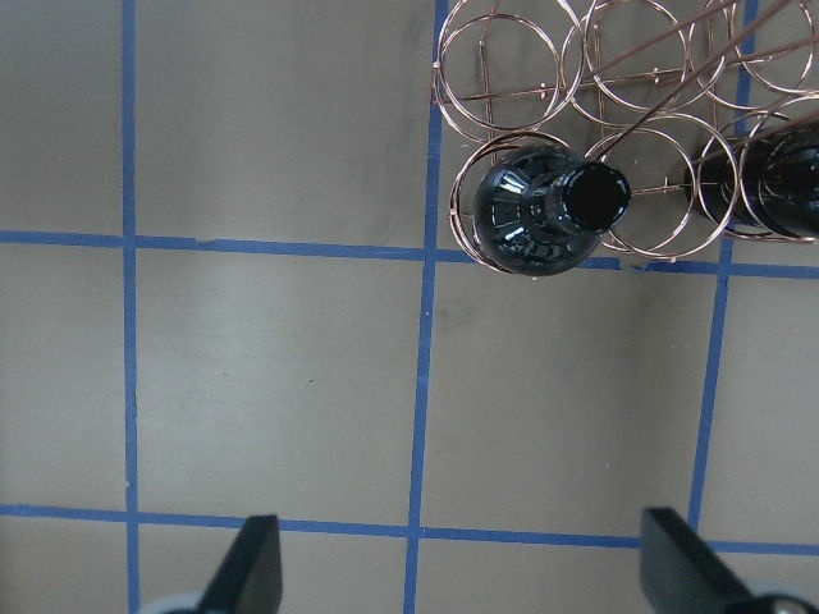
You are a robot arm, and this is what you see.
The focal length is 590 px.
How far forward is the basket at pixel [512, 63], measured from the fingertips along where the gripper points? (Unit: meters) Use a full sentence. The forward offset of the basket at pixel [512, 63] from the gripper's fingertips along the gripper's axis is 0.317 meters.
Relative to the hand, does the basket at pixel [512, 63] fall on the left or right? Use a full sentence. Aligning the TCP with the basket at pixel [512, 63] requires a shift to the right.
